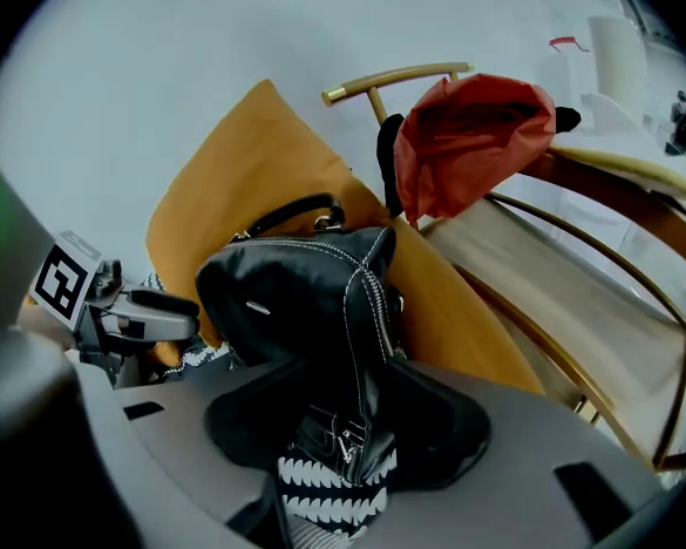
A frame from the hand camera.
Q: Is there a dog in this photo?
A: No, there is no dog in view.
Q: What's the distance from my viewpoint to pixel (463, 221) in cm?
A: 39.2
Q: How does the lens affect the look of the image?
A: It gives a wide, fisheye-like view with dark corners.
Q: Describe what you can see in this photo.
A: A black leather-look bag with pale stitching sits in front of a mustard-yellow cushion, with black-and-white patterned fabric beneath it. To the right is a wooden chair with a light seat, and a red fabric item is at its near end. Grey and black parts of a gripper fill the bottom of the view, and a pale wall is behind.
